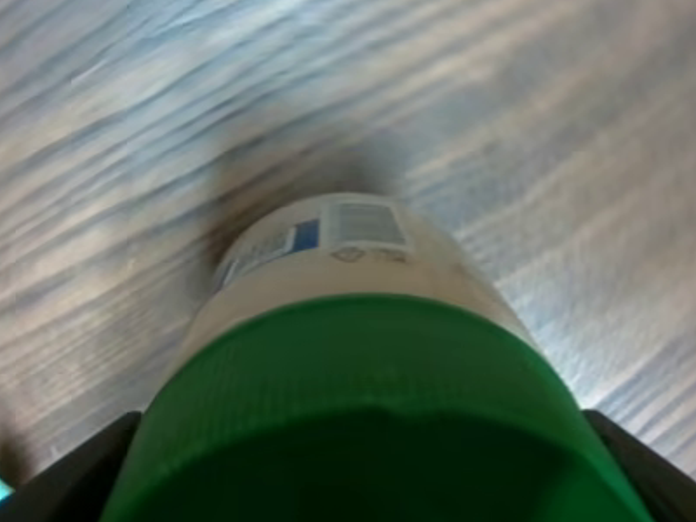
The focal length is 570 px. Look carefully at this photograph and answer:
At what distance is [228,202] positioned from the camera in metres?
0.160

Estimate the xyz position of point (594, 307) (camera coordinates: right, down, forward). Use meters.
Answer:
(0.079, 0.015, 0.182)

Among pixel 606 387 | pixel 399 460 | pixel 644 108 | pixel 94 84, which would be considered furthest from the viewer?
pixel 606 387

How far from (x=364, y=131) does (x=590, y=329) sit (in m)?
0.098

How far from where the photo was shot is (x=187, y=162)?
156 millimetres

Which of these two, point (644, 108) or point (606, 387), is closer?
point (644, 108)

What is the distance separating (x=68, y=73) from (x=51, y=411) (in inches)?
3.80

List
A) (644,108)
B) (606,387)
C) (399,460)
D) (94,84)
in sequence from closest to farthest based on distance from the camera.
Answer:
(399,460)
(94,84)
(644,108)
(606,387)

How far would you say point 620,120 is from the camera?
16.9cm

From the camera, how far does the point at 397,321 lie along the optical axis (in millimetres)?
69

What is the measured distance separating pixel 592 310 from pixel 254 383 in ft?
0.491

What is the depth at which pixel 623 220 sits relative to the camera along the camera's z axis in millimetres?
176

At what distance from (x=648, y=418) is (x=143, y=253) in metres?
0.174

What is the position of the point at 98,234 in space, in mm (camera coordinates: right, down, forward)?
(-69, -8, 157)

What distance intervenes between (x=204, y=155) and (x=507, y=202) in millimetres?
90

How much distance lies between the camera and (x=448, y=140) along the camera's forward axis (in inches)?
6.44

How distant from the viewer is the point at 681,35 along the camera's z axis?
0.541ft

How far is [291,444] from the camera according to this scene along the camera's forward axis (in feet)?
0.181

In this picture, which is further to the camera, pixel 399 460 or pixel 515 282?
pixel 515 282

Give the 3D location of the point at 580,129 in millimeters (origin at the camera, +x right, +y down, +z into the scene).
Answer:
(70, -40, 168)

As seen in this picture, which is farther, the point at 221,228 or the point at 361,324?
the point at 221,228

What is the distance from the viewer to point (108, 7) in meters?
0.144
